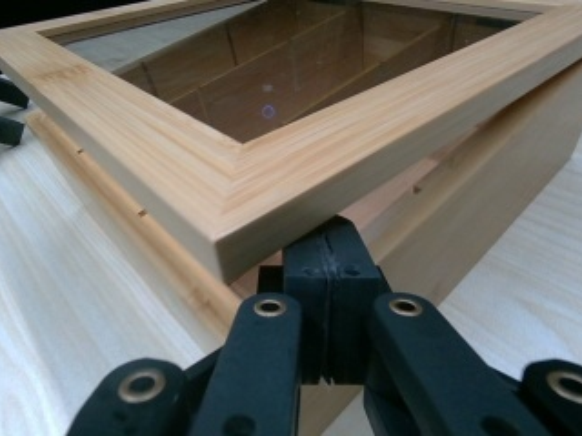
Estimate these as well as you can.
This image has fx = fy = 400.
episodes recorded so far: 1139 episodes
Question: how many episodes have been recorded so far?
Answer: 1139 episodes have been recorded so far.

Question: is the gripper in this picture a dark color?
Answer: yes, the gripper is dark, close to black.

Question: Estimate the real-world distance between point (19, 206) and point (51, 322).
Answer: 5.3 inches.

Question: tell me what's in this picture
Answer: a dark robot gripper is at the corner of a wooden box with a clear-windowed lid that's slightly raised, all on a pale wood-grain surface.

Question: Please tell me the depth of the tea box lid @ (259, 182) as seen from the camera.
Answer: 3.2 inches.

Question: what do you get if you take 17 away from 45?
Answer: it's 28

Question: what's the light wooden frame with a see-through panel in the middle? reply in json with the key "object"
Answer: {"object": "box lid"}

